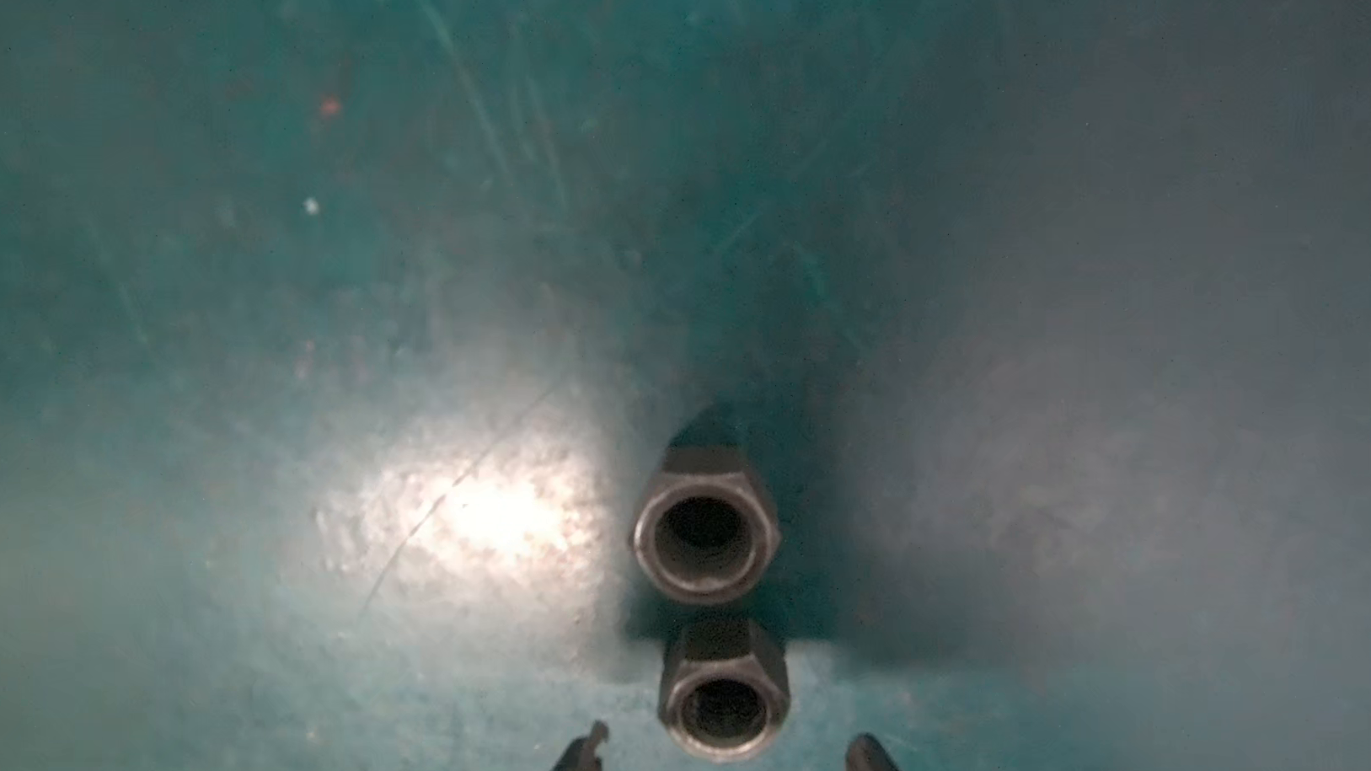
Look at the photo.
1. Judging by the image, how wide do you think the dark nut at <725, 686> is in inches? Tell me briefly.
0.9 inches
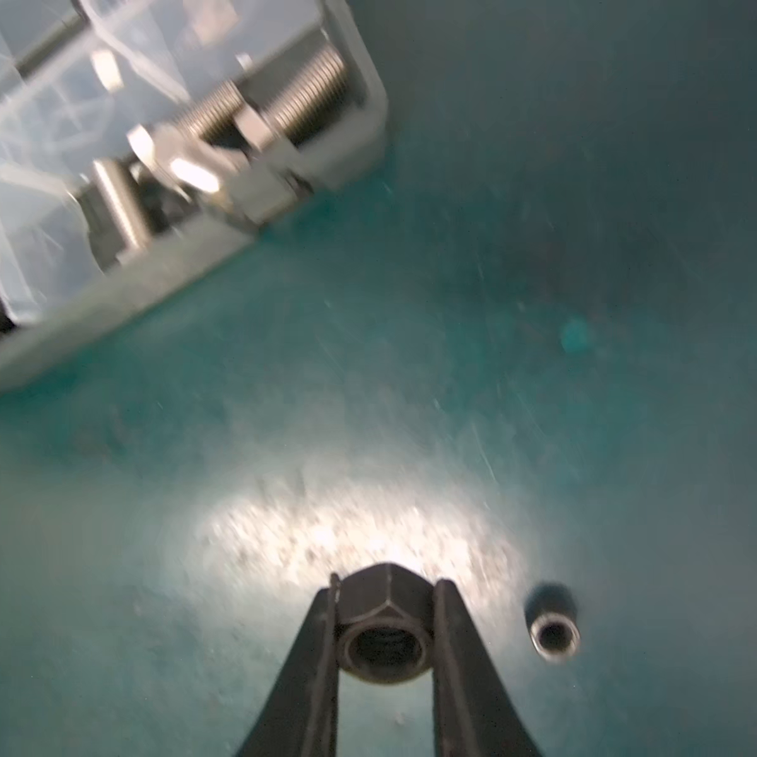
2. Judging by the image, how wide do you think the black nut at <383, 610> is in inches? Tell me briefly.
0.7 inches
